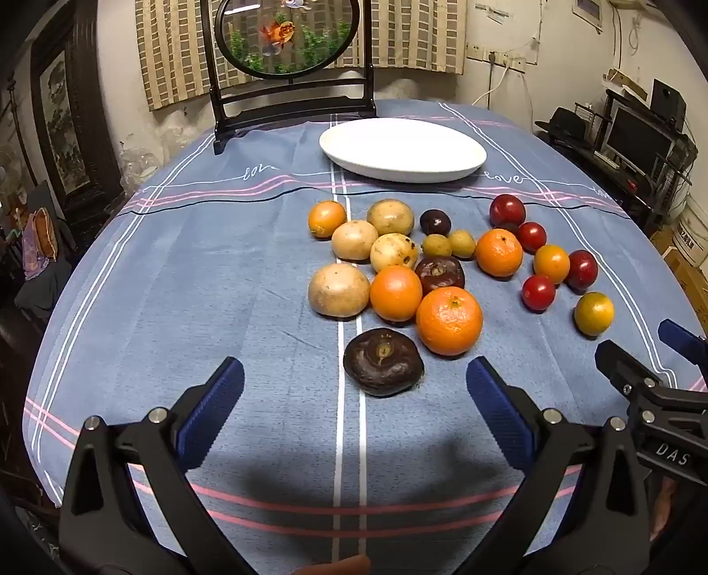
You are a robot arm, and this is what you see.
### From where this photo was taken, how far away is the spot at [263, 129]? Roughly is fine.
54 centimetres

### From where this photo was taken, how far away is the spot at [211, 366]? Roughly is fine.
17 centimetres

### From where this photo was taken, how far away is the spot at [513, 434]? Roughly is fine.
6 centimetres

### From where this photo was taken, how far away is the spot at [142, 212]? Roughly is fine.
31 centimetres

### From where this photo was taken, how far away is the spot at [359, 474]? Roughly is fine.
12 centimetres

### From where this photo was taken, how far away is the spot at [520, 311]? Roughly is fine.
20 centimetres

